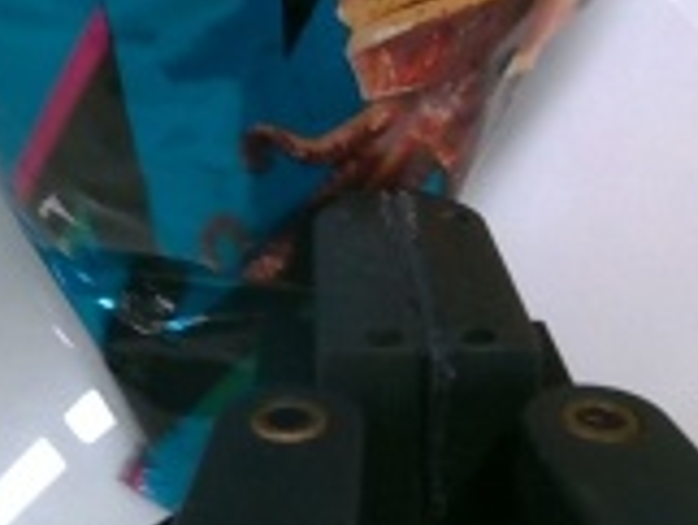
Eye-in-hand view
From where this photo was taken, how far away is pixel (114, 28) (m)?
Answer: Maybe 0.086 m.
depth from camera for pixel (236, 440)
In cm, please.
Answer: Roughly 7.1 cm from the viewpoint.
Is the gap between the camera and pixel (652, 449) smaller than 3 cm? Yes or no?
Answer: no
